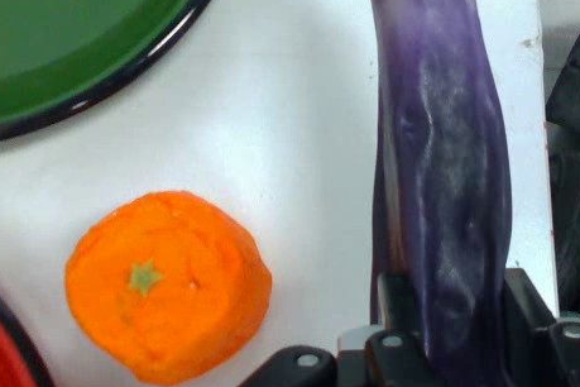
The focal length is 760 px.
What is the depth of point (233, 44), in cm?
28.4
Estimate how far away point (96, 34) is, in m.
0.28
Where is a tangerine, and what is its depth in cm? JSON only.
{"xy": [168, 283], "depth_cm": 22.3}
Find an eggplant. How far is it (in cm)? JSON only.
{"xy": [441, 190], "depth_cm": 18.4}
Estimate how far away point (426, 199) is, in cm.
18.4
